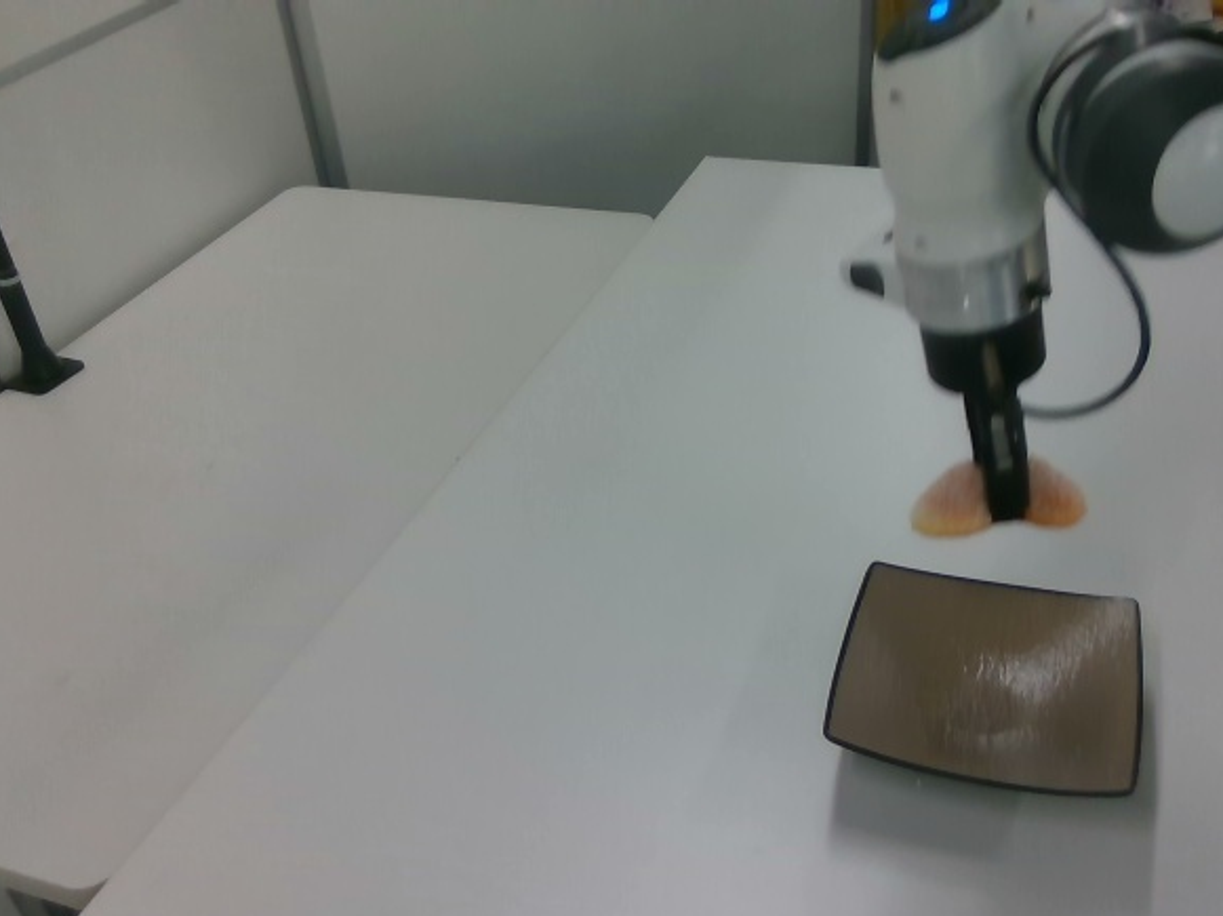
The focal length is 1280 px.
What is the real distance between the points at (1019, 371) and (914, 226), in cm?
12.3
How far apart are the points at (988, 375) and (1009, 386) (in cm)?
1.7
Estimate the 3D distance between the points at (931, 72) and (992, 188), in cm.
7.6
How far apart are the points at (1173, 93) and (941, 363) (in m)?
0.228
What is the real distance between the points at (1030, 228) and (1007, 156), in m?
0.054
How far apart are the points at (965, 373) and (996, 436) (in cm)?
4.7
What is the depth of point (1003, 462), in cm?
81.1
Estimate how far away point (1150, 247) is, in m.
0.669
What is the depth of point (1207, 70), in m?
0.627
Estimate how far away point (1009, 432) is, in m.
0.826
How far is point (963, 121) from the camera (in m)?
0.688
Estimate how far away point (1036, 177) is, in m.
0.742
